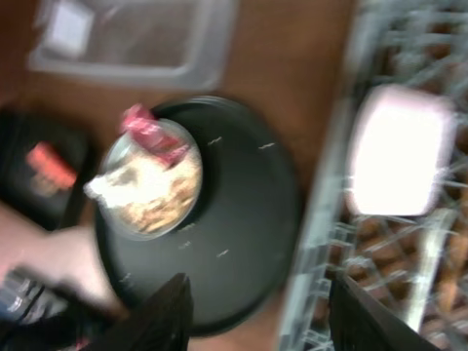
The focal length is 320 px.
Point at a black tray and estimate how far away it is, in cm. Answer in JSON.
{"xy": [21, 130], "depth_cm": 66.2}
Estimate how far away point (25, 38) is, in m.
0.704
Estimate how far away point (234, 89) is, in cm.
49.6
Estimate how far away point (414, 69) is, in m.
0.391
